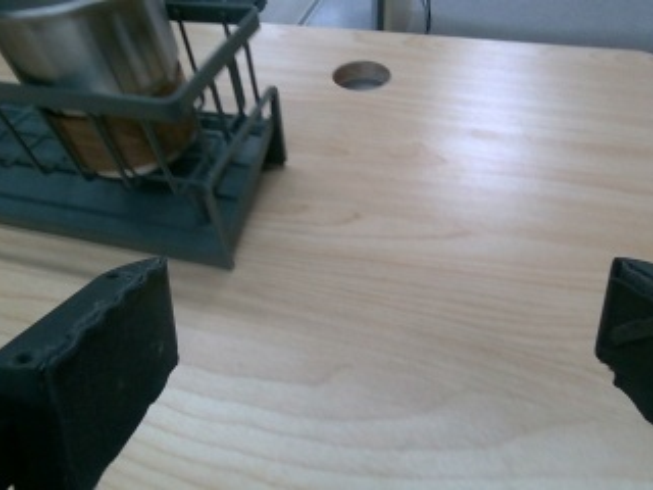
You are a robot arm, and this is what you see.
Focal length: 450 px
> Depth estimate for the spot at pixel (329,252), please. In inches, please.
~9.9 inches.
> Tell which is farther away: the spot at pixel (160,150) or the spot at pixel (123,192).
The spot at pixel (123,192).
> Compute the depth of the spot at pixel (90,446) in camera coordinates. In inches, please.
~2.6 inches.
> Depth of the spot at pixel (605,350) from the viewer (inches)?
~3.3 inches.
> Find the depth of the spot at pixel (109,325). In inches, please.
~2.7 inches.
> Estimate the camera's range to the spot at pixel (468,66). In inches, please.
~14.8 inches.
